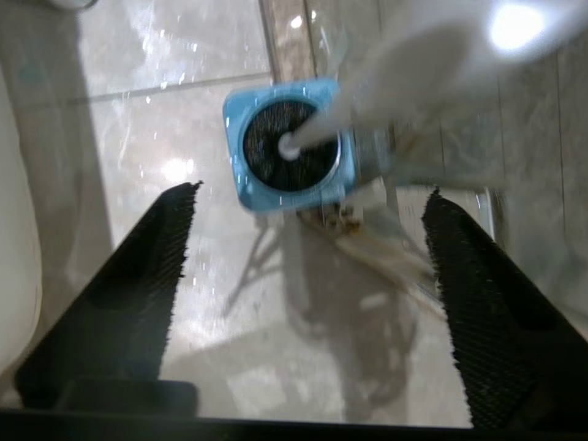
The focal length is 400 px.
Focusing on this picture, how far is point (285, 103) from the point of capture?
0.33 metres

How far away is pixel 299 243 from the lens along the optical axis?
53.1 cm

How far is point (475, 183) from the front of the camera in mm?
533

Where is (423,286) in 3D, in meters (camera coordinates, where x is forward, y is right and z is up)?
(0.528, 0.167, -0.087)

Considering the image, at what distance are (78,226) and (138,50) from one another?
22.2cm

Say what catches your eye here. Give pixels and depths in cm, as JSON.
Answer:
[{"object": "toilet brush", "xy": [301, 138], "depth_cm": 32.8}]

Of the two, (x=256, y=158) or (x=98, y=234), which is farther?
(x=98, y=234)

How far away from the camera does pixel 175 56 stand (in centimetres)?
46.3

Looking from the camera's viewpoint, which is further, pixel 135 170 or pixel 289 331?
pixel 289 331

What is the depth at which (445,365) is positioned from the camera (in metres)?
0.59

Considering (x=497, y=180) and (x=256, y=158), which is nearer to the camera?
(x=256, y=158)

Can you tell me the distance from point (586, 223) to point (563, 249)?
0.167ft

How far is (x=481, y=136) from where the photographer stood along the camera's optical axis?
0.53m

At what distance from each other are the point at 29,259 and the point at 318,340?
381mm

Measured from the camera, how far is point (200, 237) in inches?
19.81

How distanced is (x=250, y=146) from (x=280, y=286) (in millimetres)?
253

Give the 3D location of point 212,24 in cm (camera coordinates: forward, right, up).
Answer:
(46.8, -9.9, 23.4)

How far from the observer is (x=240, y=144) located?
0.33m
